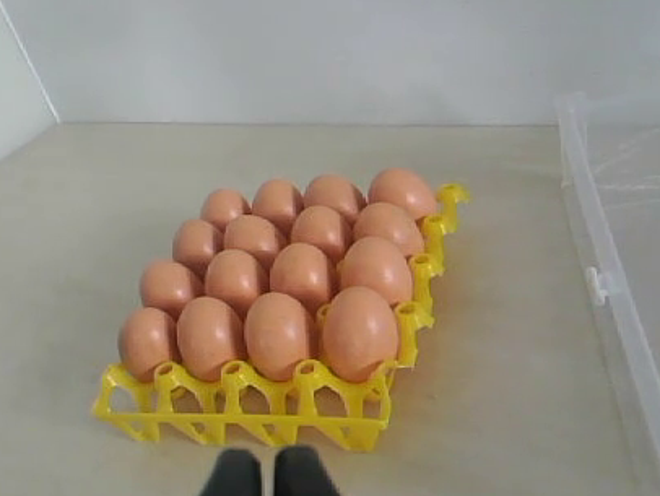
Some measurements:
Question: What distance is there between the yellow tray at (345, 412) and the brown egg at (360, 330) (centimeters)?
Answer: Approx. 5.4 cm

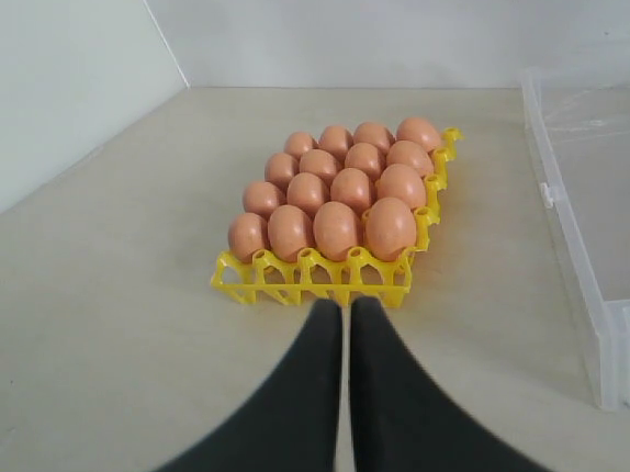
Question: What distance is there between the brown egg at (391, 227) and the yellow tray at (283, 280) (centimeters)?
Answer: Approx. 11.8 cm

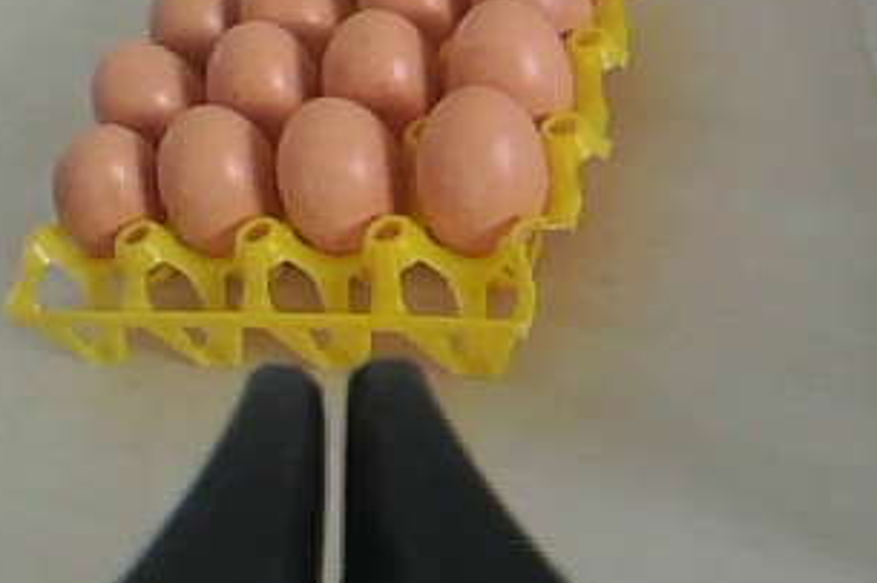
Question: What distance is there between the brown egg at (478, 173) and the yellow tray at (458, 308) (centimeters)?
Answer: Approx. 4.6 cm

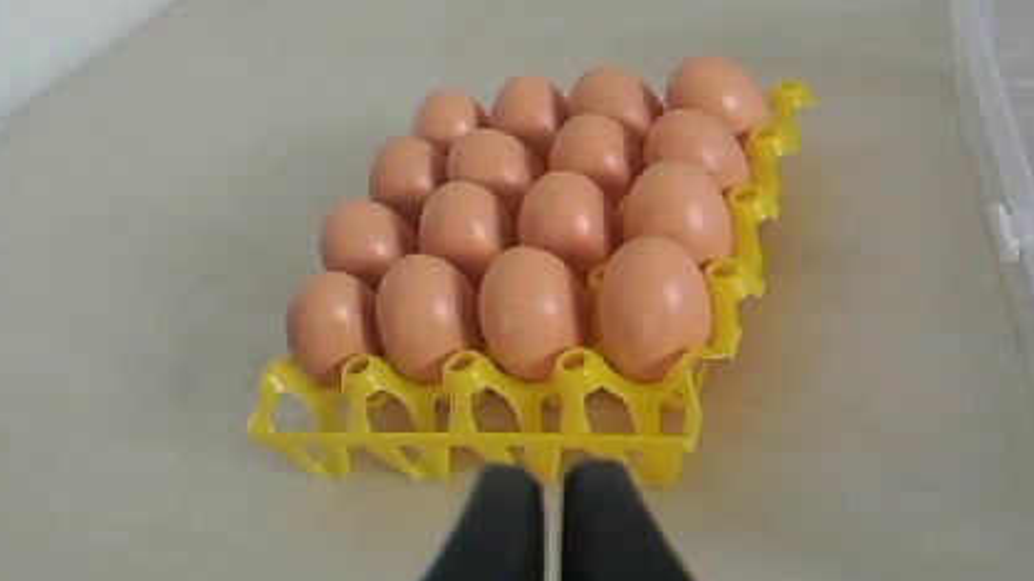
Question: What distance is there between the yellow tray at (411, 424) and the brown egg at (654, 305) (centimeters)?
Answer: Approx. 11.7 cm

